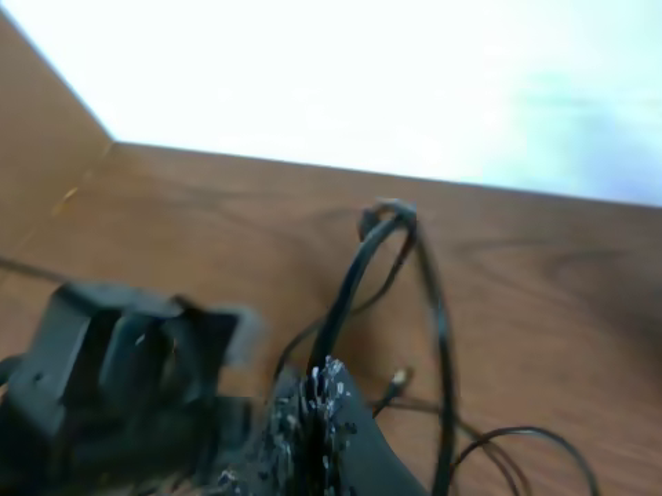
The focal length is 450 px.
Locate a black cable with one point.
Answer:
(350,281)

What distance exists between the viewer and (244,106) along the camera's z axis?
630 mm

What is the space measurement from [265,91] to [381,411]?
42.0cm

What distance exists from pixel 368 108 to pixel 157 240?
0.39 metres

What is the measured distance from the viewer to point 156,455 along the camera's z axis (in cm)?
26.3

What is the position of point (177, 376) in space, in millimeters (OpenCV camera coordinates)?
(-94, 79, 268)

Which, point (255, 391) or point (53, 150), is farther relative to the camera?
point (53, 150)

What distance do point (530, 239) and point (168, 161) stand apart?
2.003 ft

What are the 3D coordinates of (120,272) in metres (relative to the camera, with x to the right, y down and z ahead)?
(-0.328, 0.038, 0.676)

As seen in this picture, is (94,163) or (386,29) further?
(94,163)

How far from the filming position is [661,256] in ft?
1.61

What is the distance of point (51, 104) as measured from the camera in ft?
2.50

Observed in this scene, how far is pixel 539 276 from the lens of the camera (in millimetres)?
511

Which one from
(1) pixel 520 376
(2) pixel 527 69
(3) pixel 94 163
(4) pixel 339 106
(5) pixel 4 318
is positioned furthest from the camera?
(3) pixel 94 163

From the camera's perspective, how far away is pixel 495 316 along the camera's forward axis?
498 mm

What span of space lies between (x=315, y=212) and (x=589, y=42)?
14.72 inches

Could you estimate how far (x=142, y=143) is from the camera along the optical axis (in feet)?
2.77

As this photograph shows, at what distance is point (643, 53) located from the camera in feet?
1.23
